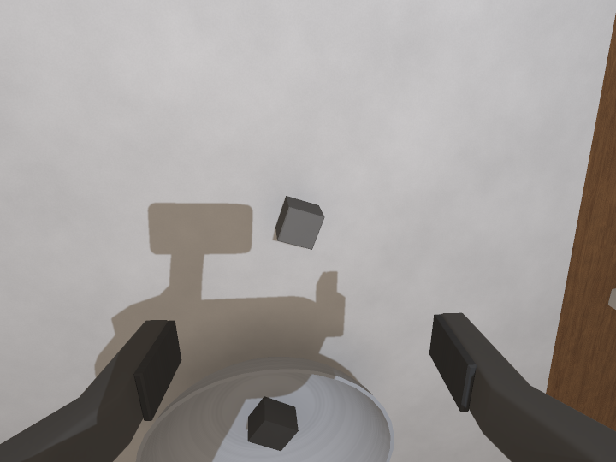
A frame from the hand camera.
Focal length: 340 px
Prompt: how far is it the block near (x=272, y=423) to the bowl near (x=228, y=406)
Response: about 1.7 in

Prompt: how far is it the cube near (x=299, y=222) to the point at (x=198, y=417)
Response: about 7.9 in

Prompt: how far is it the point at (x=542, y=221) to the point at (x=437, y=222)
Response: about 3.5 in

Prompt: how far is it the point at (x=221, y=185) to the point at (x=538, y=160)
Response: about 8.9 in

